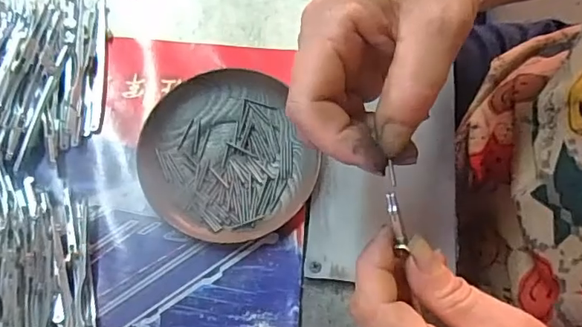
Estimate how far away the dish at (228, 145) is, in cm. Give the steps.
Edge pixels: (136, 158), (321, 158)
Real span ≈ 12.2 cm
Span in pixels = 321 − 136 = 185 px
Focal length ≈ 500 px
Distance from the camera = focal length × real span ÷ span in pixels = 500 × 12.2 ÷ 185 = 33.0 cm
